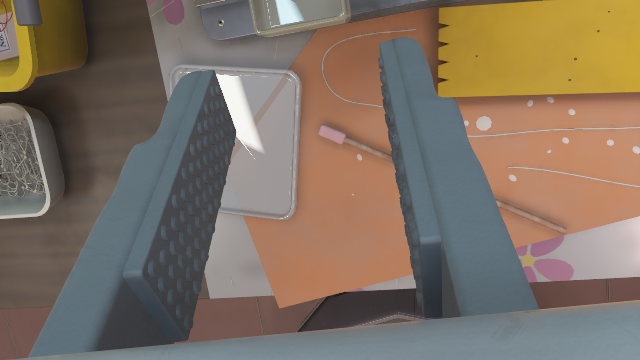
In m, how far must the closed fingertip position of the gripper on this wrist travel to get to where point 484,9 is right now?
0.164

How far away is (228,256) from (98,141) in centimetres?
12.8

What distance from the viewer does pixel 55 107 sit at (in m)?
0.351

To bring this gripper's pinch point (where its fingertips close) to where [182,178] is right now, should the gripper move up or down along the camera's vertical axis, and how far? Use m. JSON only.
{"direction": "down", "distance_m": 0.032}

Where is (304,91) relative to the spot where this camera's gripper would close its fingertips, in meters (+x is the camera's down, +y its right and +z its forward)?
(-0.025, -0.005, 0.164)

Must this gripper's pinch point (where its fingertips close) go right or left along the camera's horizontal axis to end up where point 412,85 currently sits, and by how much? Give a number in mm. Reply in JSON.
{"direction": "right", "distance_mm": 25}

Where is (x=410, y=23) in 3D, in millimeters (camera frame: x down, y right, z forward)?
(-94, 54, 284)

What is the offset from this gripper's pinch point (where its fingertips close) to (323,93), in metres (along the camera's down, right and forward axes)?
(-0.023, 0.007, 0.162)

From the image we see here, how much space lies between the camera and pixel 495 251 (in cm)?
6.7

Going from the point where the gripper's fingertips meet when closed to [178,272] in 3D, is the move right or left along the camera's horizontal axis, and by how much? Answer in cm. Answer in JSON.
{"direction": "left", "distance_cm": 2.2}

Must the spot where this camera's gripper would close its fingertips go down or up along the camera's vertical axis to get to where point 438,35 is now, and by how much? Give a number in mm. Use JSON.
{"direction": "up", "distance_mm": 50}

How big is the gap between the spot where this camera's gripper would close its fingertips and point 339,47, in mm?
162

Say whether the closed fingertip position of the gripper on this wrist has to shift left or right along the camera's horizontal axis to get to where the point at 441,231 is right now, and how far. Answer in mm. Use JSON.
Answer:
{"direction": "right", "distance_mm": 23}

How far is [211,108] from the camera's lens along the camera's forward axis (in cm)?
12.3

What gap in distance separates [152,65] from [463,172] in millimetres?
294

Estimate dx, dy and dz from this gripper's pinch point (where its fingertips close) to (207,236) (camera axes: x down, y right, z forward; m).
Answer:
(0.045, -0.021, -0.036)

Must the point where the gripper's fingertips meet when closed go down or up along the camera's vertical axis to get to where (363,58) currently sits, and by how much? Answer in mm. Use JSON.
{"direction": "up", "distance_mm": 43}

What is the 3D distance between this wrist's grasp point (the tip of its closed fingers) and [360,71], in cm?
16.1

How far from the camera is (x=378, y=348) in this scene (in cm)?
4.7

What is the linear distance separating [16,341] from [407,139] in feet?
5.567
